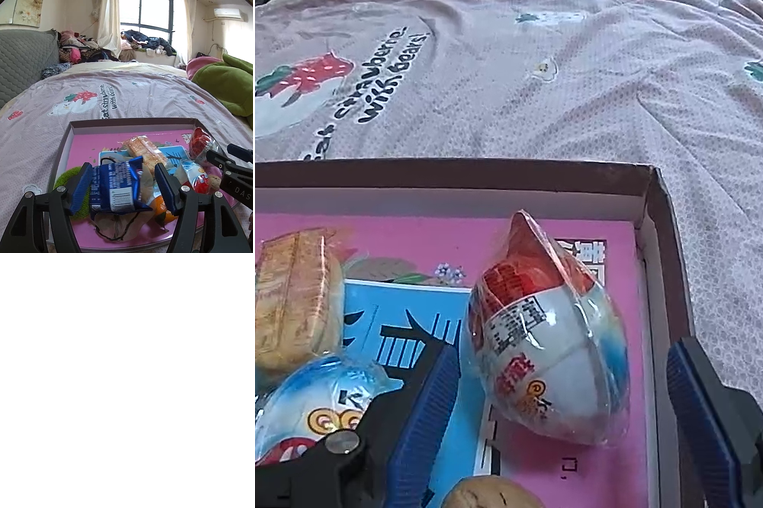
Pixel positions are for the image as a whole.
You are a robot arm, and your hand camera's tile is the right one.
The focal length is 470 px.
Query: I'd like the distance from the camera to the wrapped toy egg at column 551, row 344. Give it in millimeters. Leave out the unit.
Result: 128
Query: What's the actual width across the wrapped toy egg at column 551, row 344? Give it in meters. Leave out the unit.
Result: 0.046
